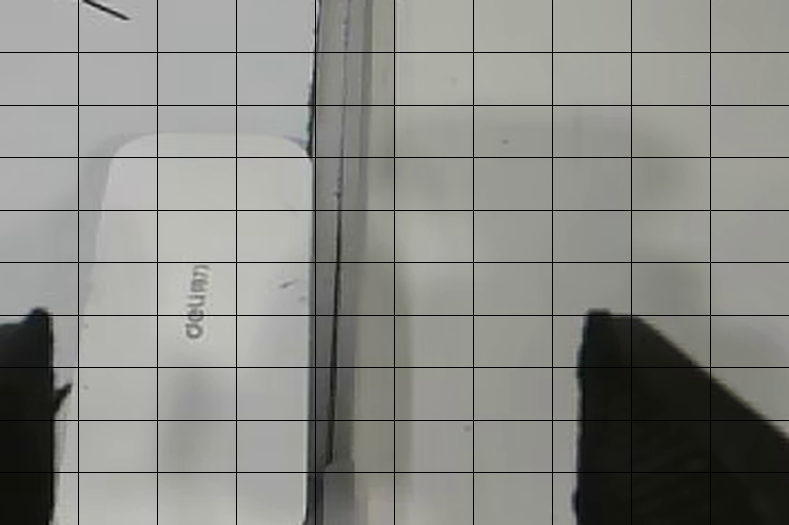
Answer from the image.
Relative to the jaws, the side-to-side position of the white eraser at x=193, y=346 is 2.7cm left.
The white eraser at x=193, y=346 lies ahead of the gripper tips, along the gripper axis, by 12.6cm.
